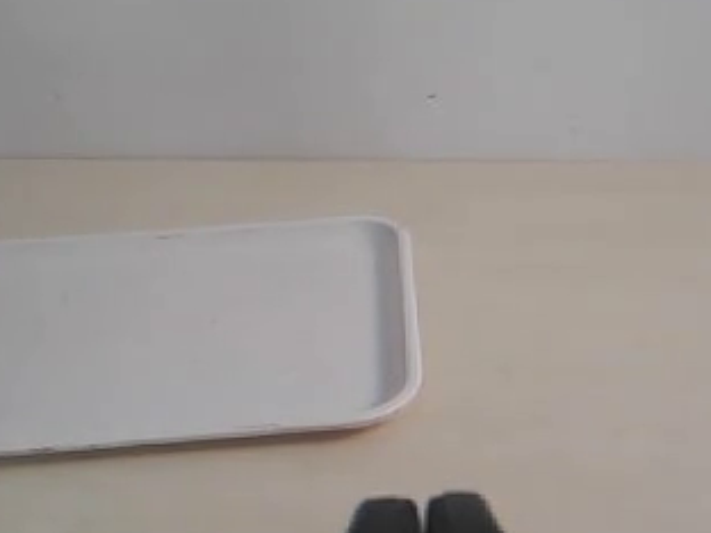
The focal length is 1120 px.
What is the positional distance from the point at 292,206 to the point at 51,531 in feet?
0.949

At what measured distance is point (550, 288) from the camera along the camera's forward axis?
22.43 inches

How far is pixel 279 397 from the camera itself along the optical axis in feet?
1.637

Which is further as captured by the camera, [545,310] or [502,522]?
[545,310]

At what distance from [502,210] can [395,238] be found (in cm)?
7.4

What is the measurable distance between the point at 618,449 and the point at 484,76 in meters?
0.306

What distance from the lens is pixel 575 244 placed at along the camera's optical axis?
0.607m

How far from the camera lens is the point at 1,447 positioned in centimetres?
48.2

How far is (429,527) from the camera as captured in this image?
107mm

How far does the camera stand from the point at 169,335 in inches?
21.79

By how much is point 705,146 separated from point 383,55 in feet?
0.674

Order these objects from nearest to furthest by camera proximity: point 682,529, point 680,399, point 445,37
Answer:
point 682,529
point 680,399
point 445,37

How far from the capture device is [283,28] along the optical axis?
70.0 cm

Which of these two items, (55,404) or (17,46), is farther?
(17,46)

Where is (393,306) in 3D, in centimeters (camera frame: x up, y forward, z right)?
(-2.0, 55.8, 1.9)

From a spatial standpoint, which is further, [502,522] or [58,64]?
[58,64]

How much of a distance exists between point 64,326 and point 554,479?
0.873 ft

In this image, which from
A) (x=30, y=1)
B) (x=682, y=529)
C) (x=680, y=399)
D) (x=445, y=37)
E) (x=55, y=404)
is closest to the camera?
(x=682, y=529)

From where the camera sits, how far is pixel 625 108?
26.76 inches

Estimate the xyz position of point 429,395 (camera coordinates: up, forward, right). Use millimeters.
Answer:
(-57, 495, 33)

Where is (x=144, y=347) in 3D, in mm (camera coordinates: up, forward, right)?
(-39, 547, -102)

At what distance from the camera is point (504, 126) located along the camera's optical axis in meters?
0.703

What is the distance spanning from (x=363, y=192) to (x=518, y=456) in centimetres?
27.6
